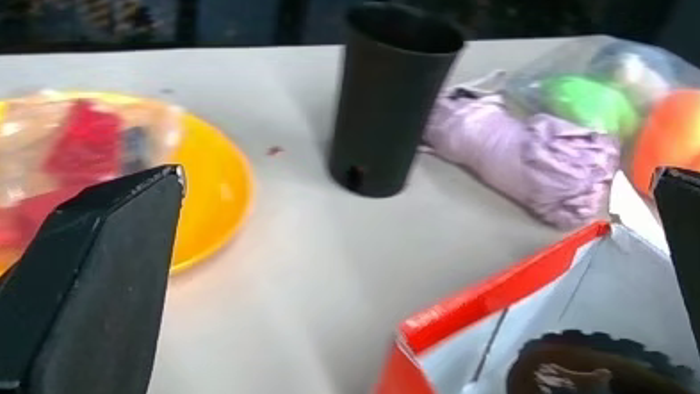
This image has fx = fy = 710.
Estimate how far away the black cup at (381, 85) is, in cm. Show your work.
Physical size ≈ 12.5 cm
Endpoints: (340, 184), (414, 10)
Apparent size = sqrt((414 - 340)^2 + (184 - 10)^2) = 189 px
Distance = focal length * physical size / apparent size = 710 * 12.5 / 189 = 47.0 cm
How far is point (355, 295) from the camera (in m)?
0.389
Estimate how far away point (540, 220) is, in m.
0.488
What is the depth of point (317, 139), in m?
0.520
